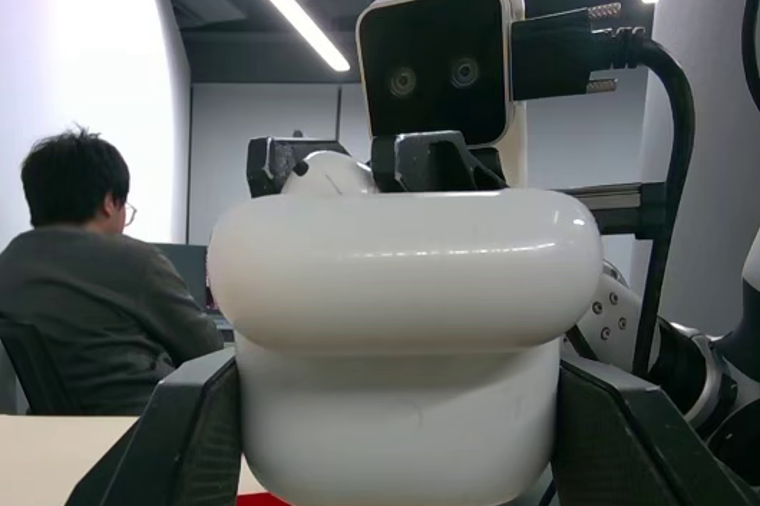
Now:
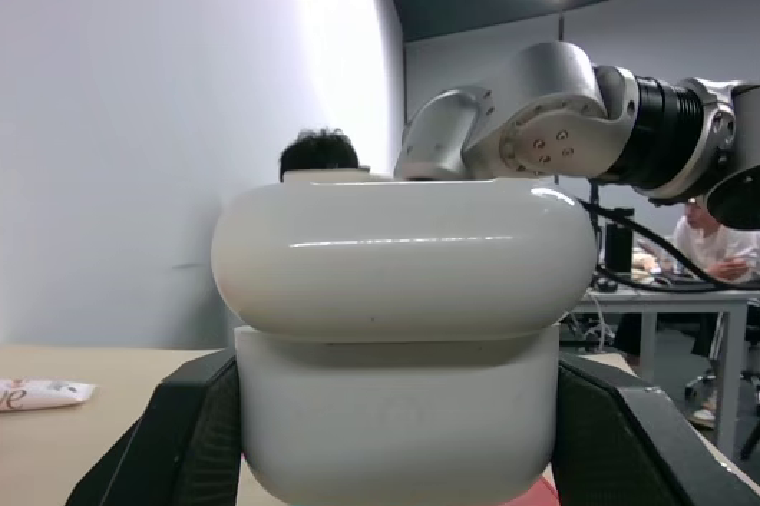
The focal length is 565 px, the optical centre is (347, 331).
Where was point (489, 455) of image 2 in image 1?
moved
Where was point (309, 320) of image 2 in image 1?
moved
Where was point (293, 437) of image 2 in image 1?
moved
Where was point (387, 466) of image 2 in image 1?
moved
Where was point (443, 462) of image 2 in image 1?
moved
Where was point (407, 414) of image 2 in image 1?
moved
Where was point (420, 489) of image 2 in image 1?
moved
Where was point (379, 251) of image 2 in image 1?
moved
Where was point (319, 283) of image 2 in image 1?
moved
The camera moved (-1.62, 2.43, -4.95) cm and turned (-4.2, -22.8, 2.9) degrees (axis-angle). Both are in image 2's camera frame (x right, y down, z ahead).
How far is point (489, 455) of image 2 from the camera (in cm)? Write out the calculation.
In image 1: it moved, so can't triangulate
Depth ≈ 8.2 cm
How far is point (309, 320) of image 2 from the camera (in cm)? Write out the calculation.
In image 1: it moved, so can't triangulate
Depth ≈ 7.6 cm
